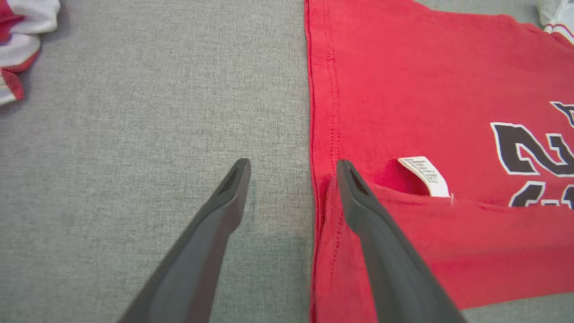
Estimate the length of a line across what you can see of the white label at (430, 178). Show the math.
Actual span ≈ 3.3 cm
Opposite edges: (410, 157), (447, 197)
Span in pixels = √((447 - 410)² + (197 - 157)²) = 54 px
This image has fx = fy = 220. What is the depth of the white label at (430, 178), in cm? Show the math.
Depth = focal length · actual span / span in pixels = 220 · 3.3 / 54 = 13.4 cm
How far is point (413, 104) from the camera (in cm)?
16.0
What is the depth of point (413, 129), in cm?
15.3
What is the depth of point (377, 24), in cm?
18.3
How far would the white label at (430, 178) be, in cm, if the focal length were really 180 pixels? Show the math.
Depth = focal length · actual span / span in pixels = 180 · 3.3 / 54 = 11.0 cm
